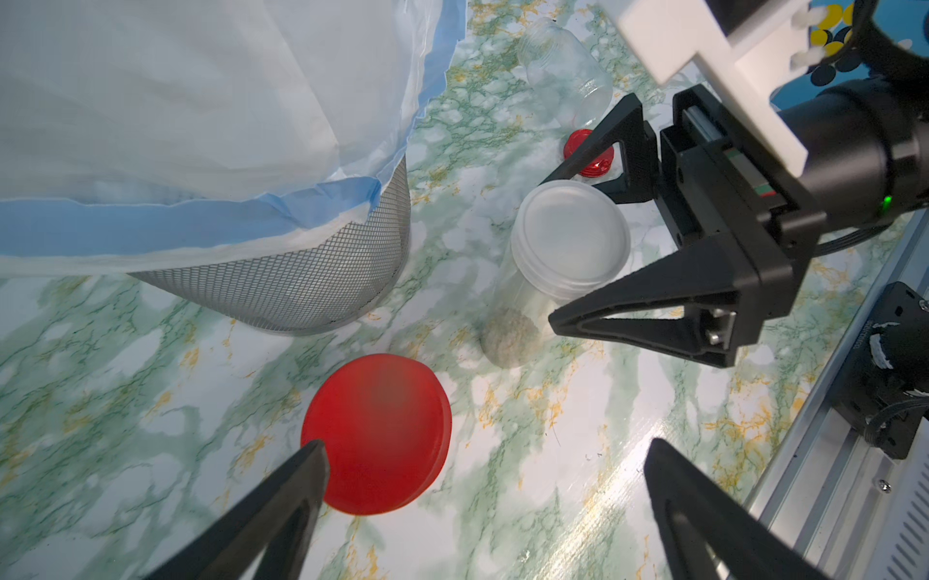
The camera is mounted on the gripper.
If the photo is rotated 90 degrees clockwise, which ends up farther left: the red lid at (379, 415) or the jar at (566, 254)?
Answer:
the red lid
If the arm slides the red lid to the left in the image, does that move it toward or away from the jar?
Answer:
away from
Treating the image as a 2D array with row 0 at the bottom, is the red lid in a higher-numbered row than the jar?
Answer:
no
From the camera's view, which side of the gripper, right or left, is opposite the side the jar is on?
Answer:
left
